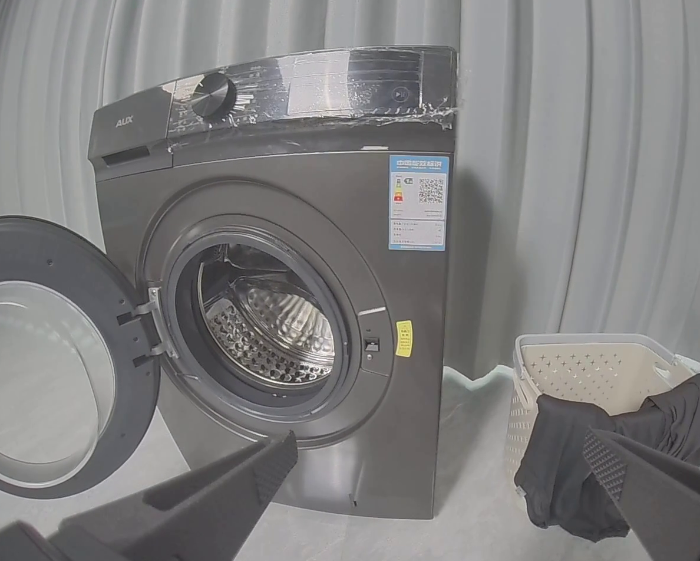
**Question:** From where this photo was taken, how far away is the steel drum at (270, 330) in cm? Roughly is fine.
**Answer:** 80

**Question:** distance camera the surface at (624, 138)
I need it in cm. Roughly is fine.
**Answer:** 62

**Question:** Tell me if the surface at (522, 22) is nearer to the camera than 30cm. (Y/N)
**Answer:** N

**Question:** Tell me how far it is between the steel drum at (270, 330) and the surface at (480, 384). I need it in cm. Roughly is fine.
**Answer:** 72

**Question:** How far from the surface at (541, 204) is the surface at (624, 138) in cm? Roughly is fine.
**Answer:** 34

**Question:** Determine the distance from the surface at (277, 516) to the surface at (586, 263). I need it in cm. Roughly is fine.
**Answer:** 115

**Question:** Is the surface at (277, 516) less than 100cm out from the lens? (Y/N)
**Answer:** Y

